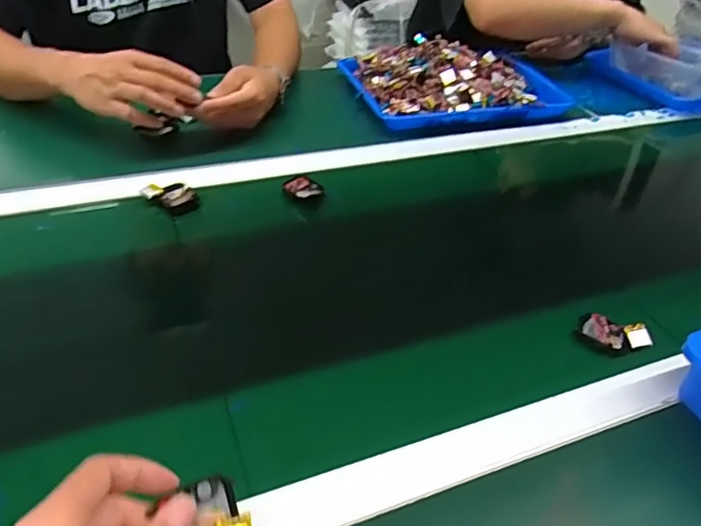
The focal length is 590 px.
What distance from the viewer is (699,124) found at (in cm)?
117.7

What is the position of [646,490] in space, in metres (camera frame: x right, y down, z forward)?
(0.219, 0.168, 0.426)

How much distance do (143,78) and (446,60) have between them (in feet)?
1.49

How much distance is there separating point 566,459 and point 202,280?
2.776 feet

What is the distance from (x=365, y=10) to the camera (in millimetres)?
2234

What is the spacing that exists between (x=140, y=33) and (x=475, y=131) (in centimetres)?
55.5

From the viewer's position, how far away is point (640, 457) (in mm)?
446

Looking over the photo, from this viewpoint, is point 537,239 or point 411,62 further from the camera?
point 537,239

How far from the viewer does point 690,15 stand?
3.894 feet

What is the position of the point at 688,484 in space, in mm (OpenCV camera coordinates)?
(263, 172, 445)

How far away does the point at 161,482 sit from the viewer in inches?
13.15

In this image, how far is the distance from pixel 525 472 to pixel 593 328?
0.19 metres

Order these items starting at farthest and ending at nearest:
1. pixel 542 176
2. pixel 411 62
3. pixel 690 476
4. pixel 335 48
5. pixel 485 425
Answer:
pixel 335 48 → pixel 542 176 → pixel 411 62 → pixel 485 425 → pixel 690 476

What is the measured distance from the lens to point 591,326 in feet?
1.77

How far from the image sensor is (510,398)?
0.58 meters

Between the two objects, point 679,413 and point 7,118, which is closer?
point 679,413

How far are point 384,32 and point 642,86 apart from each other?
4.799 feet

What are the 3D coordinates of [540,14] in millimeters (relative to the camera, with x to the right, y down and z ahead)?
(310, -404, 945)

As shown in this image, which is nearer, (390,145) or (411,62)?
(390,145)

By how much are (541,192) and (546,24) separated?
574 millimetres

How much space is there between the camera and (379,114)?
0.84 m

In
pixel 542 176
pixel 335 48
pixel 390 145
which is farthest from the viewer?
pixel 335 48

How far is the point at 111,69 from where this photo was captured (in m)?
0.70
